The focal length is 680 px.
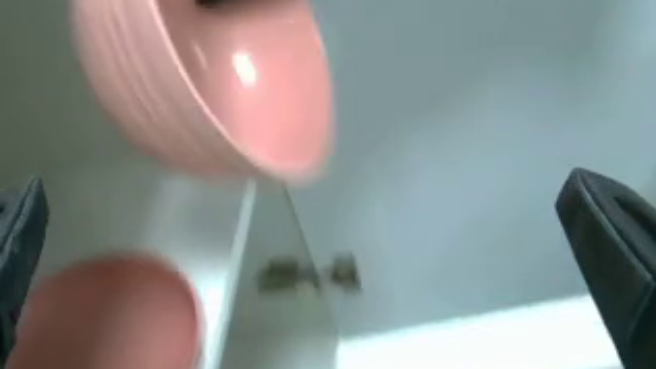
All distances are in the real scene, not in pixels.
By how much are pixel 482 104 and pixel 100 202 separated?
1.106 ft

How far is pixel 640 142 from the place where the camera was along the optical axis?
641mm

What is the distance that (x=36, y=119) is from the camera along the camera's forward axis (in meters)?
0.575

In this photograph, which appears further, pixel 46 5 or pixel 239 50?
pixel 46 5

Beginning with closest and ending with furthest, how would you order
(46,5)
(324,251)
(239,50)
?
(239,50) < (46,5) < (324,251)

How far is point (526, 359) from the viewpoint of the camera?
83.7cm

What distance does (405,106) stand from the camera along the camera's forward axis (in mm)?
582

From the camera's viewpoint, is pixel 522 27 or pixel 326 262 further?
pixel 326 262

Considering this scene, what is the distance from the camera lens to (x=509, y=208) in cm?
66.5

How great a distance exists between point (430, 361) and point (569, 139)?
0.360 metres

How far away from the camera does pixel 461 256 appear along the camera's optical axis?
69.7 cm

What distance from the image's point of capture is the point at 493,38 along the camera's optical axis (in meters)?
0.552

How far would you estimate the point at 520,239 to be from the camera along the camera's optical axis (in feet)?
2.269

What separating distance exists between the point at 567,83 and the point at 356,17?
0.189 metres

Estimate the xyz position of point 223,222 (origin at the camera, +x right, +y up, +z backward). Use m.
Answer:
(-0.083, -0.031, -0.529)

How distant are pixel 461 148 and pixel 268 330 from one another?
0.296 metres

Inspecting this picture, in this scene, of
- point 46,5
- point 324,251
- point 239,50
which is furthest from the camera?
point 324,251

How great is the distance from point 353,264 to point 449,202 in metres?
0.115

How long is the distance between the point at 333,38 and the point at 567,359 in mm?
517

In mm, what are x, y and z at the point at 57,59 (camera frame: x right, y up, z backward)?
(-220, 102, -538)

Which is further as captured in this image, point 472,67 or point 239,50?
point 472,67

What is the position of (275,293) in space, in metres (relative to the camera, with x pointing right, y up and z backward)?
(-0.057, -0.115, -0.704)

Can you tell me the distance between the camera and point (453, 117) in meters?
0.594
